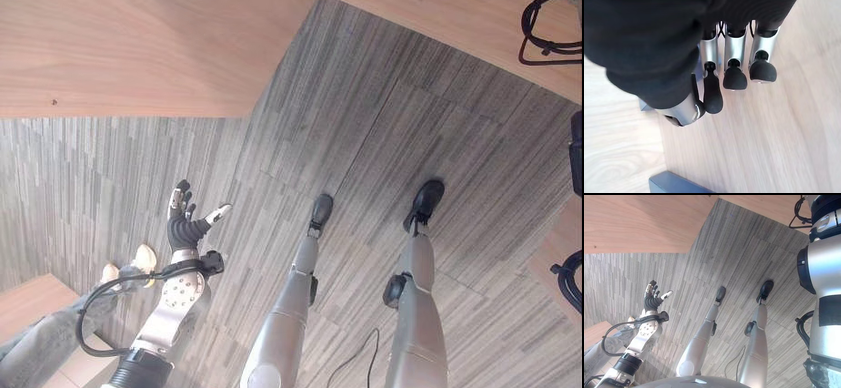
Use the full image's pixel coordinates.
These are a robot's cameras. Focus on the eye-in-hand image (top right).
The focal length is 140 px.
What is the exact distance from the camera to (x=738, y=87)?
0.415 ft

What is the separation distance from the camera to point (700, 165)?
0.281 m

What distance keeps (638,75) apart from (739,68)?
0.099 meters

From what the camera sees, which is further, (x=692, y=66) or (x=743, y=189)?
(x=743, y=189)

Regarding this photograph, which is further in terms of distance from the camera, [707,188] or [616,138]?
[616,138]

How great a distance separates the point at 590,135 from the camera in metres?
0.331

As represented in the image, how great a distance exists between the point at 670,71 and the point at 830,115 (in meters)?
0.153

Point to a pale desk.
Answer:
(793, 142)

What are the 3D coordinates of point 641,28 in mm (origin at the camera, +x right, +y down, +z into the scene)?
(-22, -21, 45)

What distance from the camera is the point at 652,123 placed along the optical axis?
0.411 meters

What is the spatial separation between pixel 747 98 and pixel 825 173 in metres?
0.110

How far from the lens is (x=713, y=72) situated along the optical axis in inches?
5.63

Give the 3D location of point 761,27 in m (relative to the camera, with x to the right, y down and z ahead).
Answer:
(0.036, -0.051, 0.116)

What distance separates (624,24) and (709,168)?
0.265 m

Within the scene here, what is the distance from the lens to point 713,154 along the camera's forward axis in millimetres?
250

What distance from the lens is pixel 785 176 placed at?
0.536 feet

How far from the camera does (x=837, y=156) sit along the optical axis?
137mm

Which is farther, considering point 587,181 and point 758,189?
point 587,181
